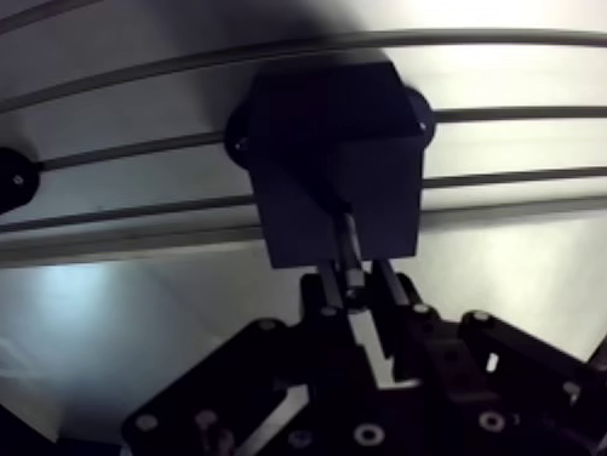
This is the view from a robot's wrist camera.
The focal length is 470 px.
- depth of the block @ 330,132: 18.9cm
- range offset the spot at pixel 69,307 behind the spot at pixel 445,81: 13.1cm
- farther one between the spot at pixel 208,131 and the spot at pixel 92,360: the spot at pixel 92,360
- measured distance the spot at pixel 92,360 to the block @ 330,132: 38.3cm
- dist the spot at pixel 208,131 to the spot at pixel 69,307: 22.5cm
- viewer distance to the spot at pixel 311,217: 21.1cm
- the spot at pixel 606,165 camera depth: 27.6cm
